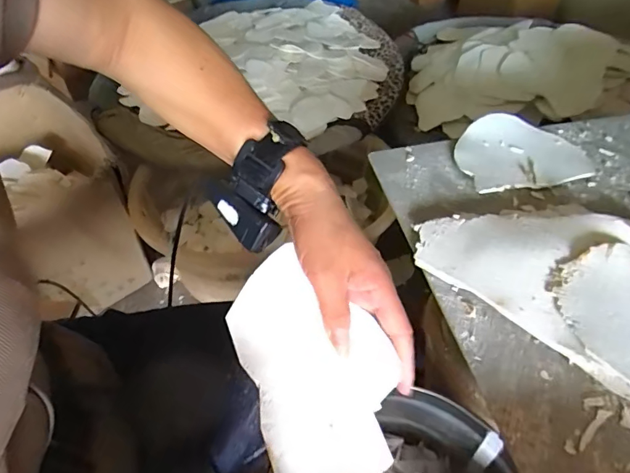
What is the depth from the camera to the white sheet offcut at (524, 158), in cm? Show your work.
Opposite edges: (454, 161), (583, 150)
Real size across the view ≈ 16.1 cm
Size in pixels = √((583 - 454)² + (161 - 150)²) = 129 px
Focal length ≈ 450 px
Depth = focal length · real size / size in pixels = 450 · 16.1 / 129 = 56.2 cm
